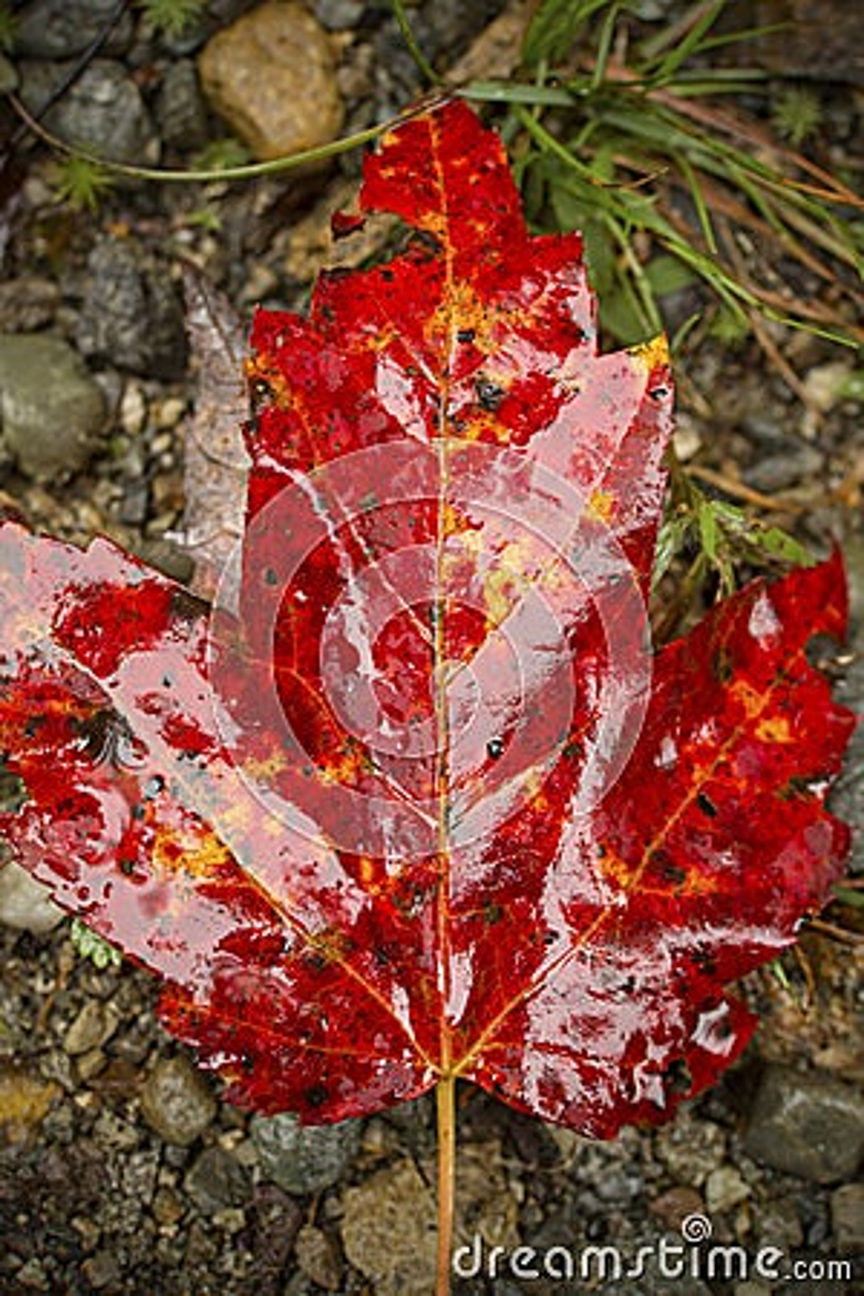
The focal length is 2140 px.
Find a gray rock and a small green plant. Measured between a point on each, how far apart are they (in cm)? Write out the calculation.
Gray rock: pixel (131, 312), depth ≈ 25.6 cm
Small green plant: pixel (712, 548), depth ≈ 23.3 cm
Gap across the image ≈ 7.3 cm
Depth gap = 25.6 − 23.3 = 2.3 cm
Total distance = √(gap across the image² + depth gap²) = √(7.3² + 2.3²) = 7.7 cm
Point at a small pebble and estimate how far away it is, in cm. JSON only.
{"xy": [303, 1150], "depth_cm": 23.2}
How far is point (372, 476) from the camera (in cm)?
20.3
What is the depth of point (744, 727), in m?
0.206
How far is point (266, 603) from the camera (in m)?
0.203
